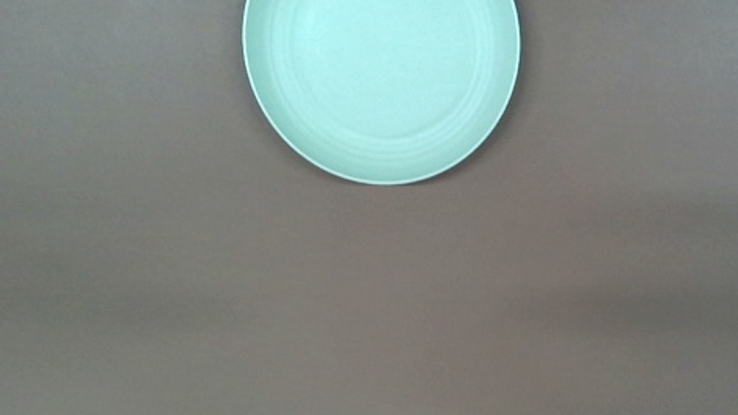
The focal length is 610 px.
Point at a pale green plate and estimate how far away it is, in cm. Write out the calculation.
Position in the image: (381, 28)
Endpoints: (244, 39), (518, 39)
Size in pixels = 518 - 244 = 274 px
Real size ≈ 22.7 cm
Distance from the camera = focal length · real size / size in pixels = 610 · 22.7 / 274 = 50.5 cm
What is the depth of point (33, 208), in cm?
55.3
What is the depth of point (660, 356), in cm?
59.4
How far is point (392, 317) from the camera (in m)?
0.583
